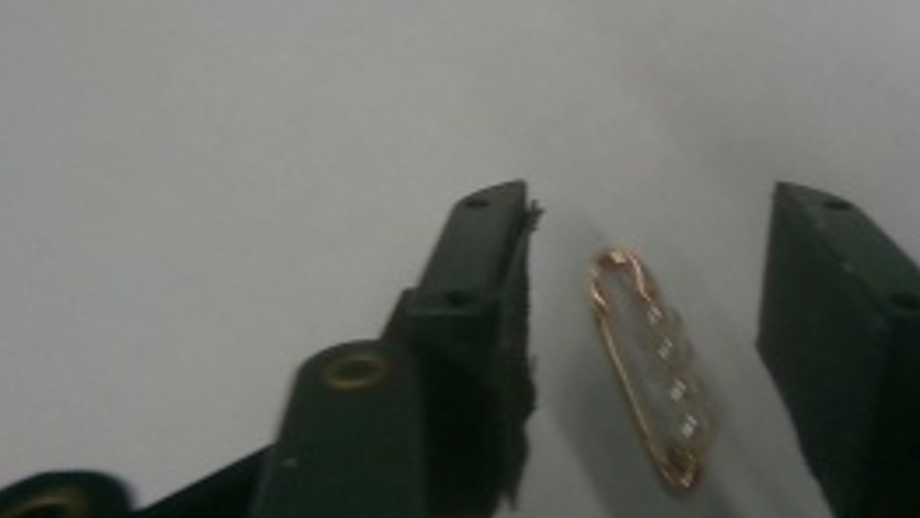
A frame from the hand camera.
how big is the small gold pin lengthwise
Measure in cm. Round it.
Approximately 4 centimetres.
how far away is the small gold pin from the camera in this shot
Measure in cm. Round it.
The small gold pin sits about 12 centimetres away.
